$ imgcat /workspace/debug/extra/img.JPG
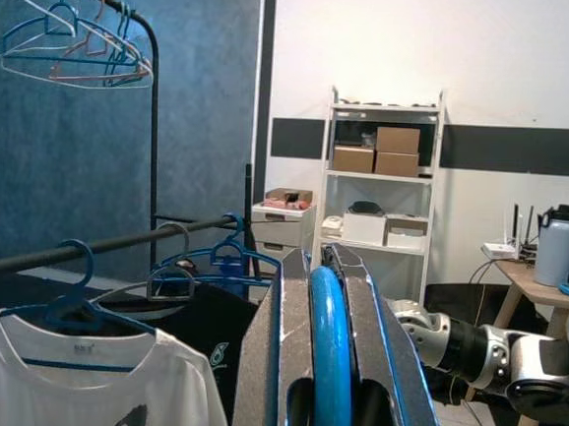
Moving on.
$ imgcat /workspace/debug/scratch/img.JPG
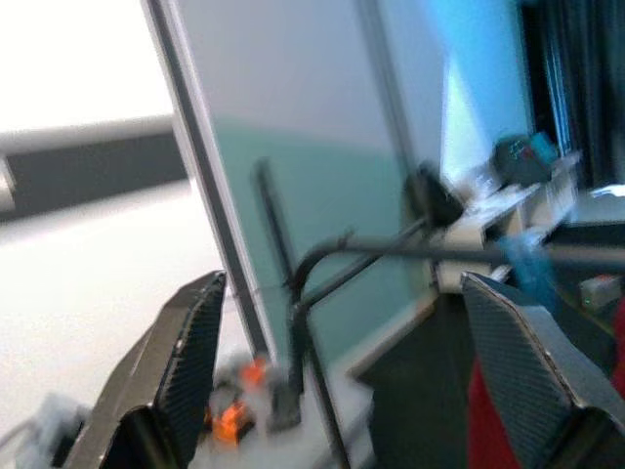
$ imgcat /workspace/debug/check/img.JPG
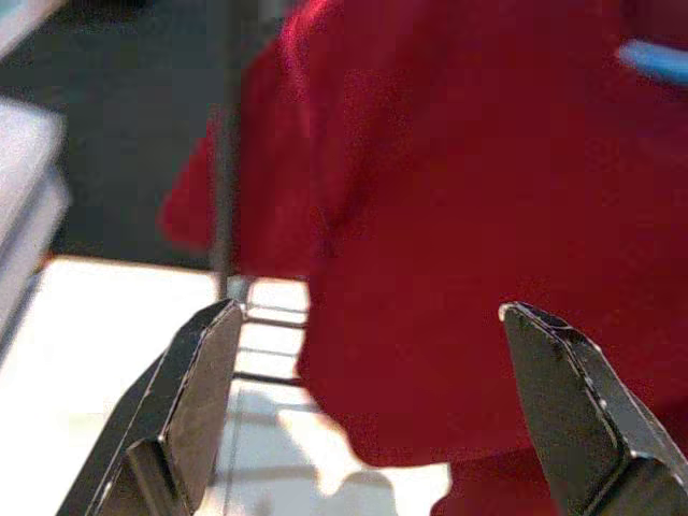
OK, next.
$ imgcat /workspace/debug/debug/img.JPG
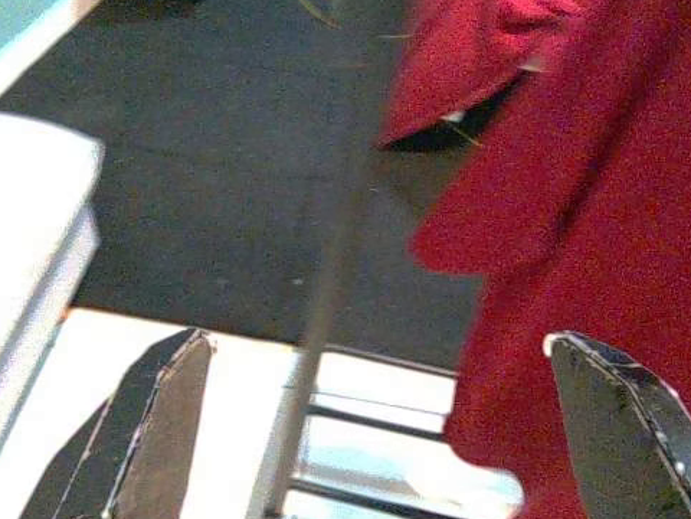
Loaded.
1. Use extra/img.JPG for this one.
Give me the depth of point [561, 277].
1.101 meters
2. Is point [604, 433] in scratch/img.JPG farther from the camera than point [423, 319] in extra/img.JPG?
no
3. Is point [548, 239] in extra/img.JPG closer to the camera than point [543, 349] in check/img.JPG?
no
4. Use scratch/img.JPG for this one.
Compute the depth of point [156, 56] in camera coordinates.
1.141 meters
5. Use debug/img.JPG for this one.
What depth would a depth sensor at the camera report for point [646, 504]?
0.077 meters
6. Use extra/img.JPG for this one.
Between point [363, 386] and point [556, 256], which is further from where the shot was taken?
point [556, 256]
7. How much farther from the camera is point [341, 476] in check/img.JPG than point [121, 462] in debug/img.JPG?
0.643 meters
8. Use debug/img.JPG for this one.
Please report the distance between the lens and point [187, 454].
0.091 meters
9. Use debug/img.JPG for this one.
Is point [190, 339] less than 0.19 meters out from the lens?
yes
